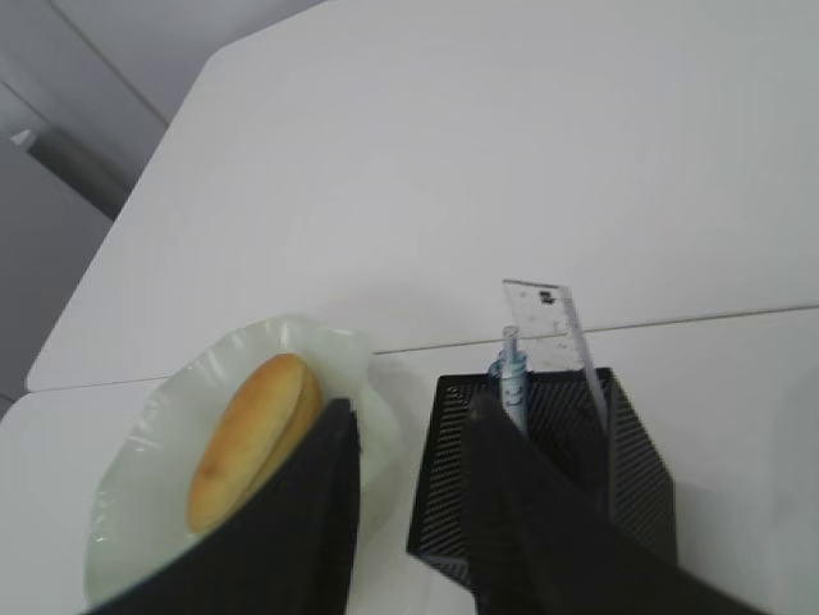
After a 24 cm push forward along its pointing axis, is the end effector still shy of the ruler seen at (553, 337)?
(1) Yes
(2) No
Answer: 2
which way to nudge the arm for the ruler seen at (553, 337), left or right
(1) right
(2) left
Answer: 1
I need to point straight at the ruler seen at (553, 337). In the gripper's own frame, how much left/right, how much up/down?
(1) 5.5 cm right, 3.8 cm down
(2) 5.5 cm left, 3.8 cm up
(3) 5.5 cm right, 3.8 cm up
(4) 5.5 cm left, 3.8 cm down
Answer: 1
